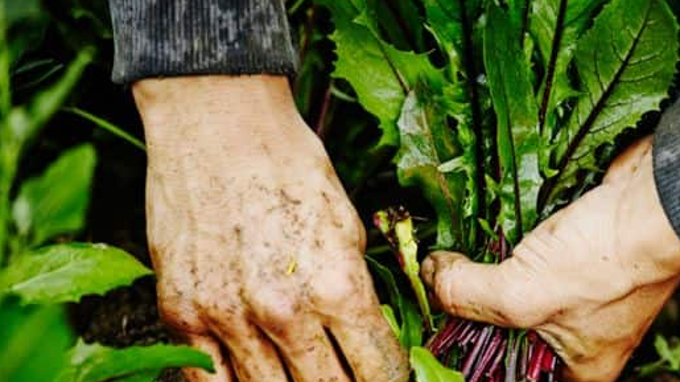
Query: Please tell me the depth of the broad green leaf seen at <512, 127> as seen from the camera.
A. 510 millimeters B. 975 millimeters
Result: A. 510 millimeters
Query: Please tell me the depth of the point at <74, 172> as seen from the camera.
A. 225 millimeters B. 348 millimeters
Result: B. 348 millimeters
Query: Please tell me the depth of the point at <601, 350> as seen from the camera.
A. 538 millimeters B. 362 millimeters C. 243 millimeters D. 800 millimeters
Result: A. 538 millimeters
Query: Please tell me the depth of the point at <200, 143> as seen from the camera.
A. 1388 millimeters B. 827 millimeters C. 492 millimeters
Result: C. 492 millimeters
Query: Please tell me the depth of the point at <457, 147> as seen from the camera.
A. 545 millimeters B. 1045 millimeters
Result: A. 545 millimeters
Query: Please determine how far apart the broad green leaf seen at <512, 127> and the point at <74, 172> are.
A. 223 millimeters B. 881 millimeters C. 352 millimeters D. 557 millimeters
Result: A. 223 millimeters
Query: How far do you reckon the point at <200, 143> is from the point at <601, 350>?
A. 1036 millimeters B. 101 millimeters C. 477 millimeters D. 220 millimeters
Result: D. 220 millimeters
